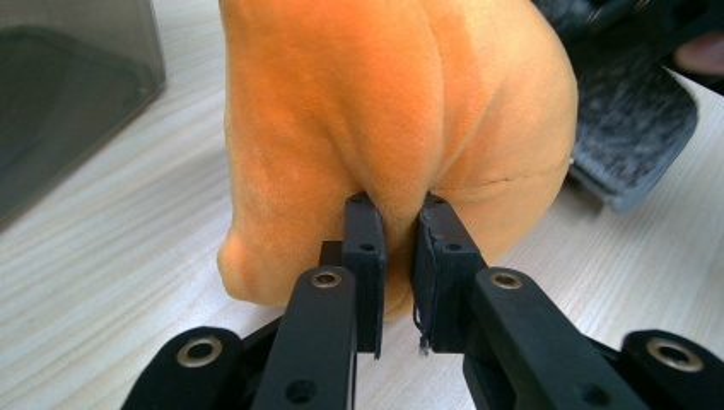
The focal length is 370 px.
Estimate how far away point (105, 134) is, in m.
0.191
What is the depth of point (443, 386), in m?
0.143
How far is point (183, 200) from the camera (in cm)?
17.8
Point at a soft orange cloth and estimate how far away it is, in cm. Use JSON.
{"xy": [400, 98], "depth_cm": 8.5}
